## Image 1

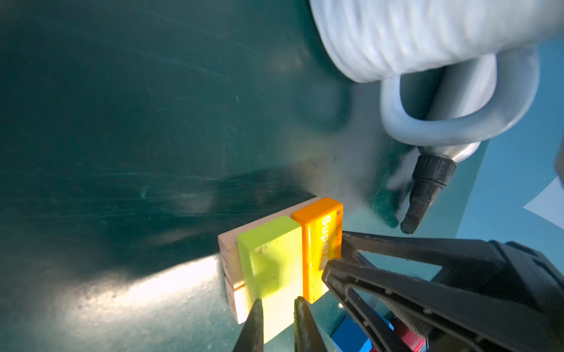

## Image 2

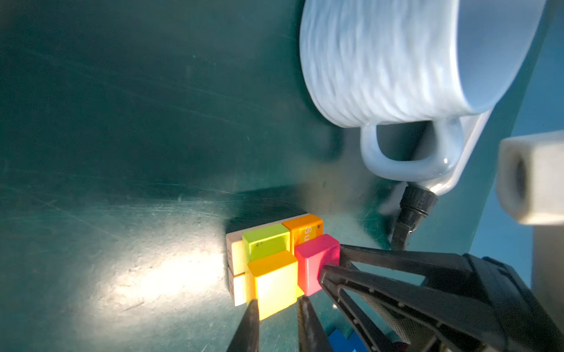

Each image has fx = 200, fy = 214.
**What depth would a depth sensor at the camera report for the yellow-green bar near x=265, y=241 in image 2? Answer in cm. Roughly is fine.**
Looks like 13 cm.

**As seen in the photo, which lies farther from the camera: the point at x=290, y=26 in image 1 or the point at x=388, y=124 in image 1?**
The point at x=388, y=124 in image 1 lies farther out.

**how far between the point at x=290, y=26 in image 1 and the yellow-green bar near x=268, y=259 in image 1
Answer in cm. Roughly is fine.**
Just about 11 cm.

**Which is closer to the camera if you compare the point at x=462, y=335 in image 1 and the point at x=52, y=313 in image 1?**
Looks like the point at x=52, y=313 in image 1.

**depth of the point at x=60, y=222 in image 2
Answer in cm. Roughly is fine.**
Roughly 10 cm.

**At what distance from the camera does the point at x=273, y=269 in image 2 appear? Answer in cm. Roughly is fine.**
Looks like 12 cm.

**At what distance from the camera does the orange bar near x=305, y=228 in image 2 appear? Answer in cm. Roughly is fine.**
Roughly 14 cm.

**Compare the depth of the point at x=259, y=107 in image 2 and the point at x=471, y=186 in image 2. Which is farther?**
Probably the point at x=471, y=186 in image 2.

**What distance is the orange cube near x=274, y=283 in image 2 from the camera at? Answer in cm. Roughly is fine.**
Roughly 12 cm from the viewpoint.

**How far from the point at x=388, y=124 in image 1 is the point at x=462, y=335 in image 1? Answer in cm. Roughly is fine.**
About 11 cm.

